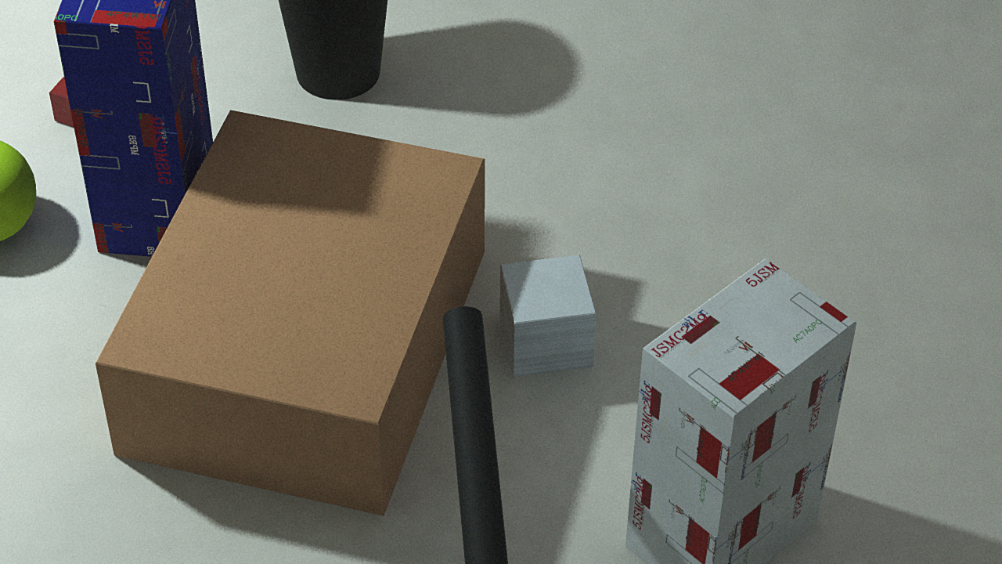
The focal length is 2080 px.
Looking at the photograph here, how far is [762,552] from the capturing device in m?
1.156

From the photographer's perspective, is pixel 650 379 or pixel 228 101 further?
pixel 228 101

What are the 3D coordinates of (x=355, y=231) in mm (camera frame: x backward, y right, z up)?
(-1230, -86, 30)

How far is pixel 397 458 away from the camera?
1.195 m

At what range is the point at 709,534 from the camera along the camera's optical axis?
1.100 m

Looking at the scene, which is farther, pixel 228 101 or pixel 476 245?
pixel 228 101

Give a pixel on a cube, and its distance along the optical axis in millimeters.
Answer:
[547,315], 1232 millimeters

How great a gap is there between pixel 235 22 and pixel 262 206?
287mm

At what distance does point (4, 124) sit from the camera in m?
1.413

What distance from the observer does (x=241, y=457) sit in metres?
1.186

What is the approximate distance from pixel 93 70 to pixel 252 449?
24.2 cm

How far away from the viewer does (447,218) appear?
48.72 inches

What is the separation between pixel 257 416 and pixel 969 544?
16.11 inches

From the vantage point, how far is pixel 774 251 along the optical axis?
4.389 feet

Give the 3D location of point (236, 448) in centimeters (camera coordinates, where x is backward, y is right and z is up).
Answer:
(-118.1, -15.0, -9.4)

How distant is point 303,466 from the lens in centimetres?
117.7

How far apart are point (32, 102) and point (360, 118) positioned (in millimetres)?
226
